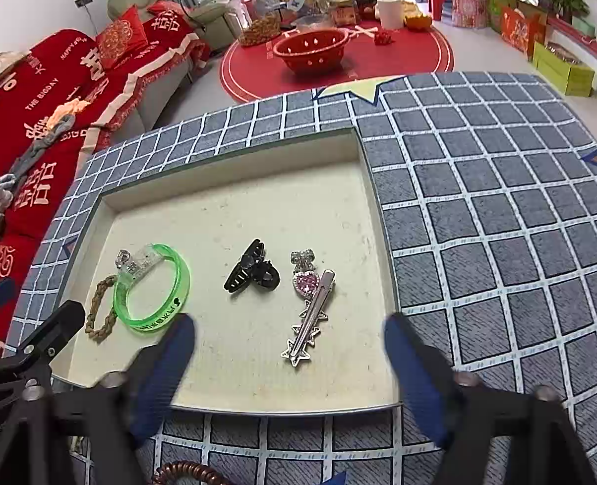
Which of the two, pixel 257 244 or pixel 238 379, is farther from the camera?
pixel 257 244

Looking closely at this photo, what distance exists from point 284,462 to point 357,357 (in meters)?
0.079

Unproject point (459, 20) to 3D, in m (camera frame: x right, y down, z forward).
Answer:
(1.230, -1.650, 1.592)

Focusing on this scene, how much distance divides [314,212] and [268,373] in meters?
0.128

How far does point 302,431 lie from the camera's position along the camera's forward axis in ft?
0.508

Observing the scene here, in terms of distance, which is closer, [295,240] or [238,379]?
[238,379]

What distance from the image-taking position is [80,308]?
146mm

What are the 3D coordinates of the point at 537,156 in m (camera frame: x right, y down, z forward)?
(0.230, -0.081, 0.217)

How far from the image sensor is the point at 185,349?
0.309 feet

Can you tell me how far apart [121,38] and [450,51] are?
1982mm

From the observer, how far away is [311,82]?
2.018 ft

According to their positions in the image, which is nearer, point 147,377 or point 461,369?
point 147,377

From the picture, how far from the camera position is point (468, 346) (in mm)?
157

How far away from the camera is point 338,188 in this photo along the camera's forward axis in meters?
0.250

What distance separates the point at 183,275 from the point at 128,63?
1740 millimetres

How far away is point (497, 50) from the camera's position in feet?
4.451

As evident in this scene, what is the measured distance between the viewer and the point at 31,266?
326 millimetres

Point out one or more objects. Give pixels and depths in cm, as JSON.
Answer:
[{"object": "grey checked cloth", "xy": [520, 248], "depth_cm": 18.0}]
